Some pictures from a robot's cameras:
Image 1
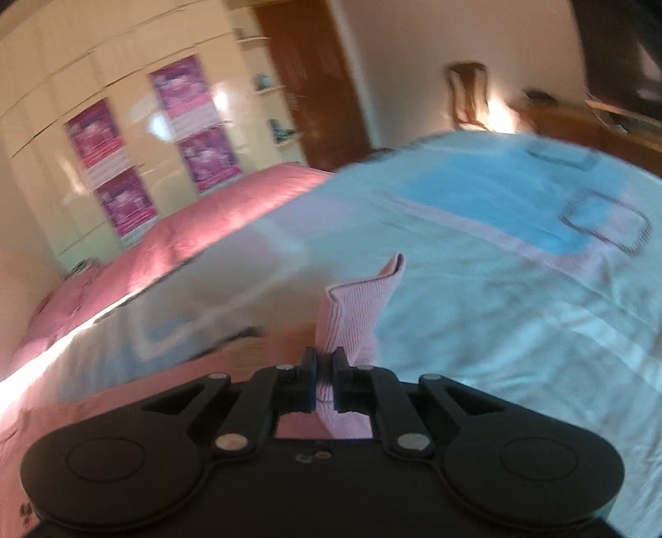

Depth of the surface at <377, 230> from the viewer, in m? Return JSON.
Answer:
{"result_m": 0.306}
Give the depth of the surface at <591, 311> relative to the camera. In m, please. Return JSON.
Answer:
{"result_m": 0.137}
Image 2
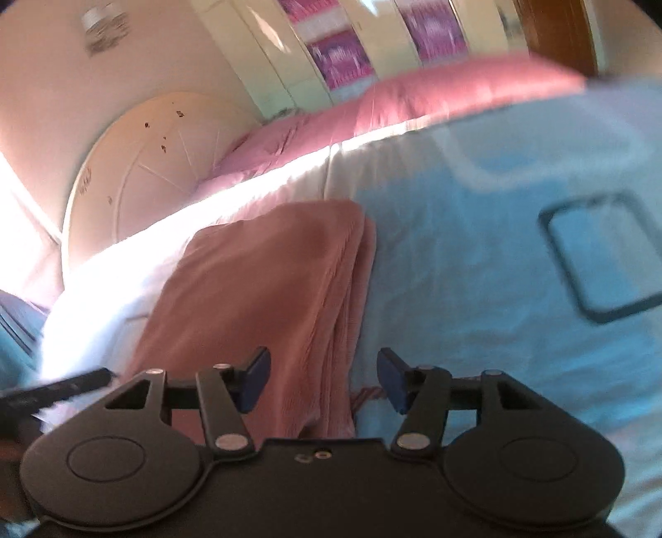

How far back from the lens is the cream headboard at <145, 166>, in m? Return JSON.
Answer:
{"result_m": 1.208}
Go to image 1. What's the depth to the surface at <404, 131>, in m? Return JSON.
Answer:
{"result_m": 2.797}
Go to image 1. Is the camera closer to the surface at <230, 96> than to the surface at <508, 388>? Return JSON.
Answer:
{"result": false}
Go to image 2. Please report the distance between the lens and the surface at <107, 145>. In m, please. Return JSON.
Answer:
{"result_m": 1.013}
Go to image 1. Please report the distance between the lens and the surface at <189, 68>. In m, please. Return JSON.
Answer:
{"result_m": 1.770}
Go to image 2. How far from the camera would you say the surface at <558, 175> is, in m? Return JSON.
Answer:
{"result_m": 0.207}
